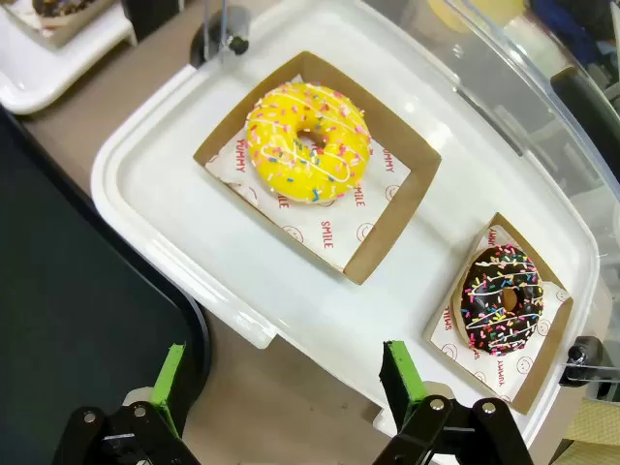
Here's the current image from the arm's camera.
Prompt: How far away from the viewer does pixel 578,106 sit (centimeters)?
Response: Approx. 9.4 centimeters.

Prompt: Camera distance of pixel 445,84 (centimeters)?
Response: Approx. 30.8 centimeters.

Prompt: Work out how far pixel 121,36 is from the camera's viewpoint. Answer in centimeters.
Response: Approx. 23.6 centimeters.

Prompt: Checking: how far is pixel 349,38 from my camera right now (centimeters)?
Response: Approx. 30.4 centimeters.

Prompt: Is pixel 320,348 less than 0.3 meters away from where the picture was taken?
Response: Yes.

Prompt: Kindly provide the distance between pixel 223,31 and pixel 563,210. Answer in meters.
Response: Approx. 0.377 meters.

